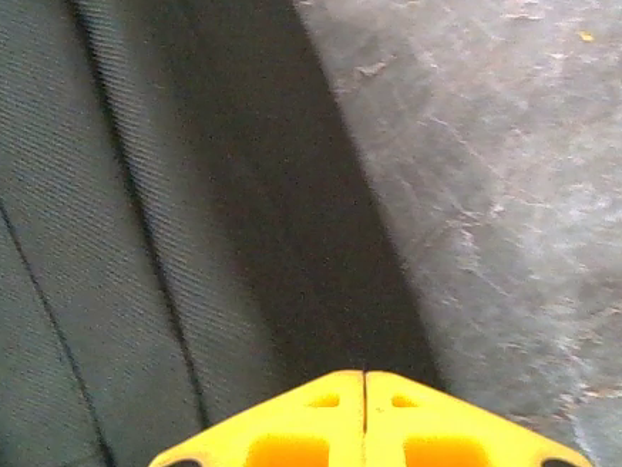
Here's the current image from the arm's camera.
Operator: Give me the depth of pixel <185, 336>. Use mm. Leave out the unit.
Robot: 126
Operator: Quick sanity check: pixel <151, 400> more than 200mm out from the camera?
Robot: nope
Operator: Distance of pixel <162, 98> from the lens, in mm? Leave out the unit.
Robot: 135
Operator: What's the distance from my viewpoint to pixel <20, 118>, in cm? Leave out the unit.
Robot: 14.3
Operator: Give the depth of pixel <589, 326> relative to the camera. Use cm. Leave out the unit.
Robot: 15.5
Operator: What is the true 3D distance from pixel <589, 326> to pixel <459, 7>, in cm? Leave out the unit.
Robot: 10.9
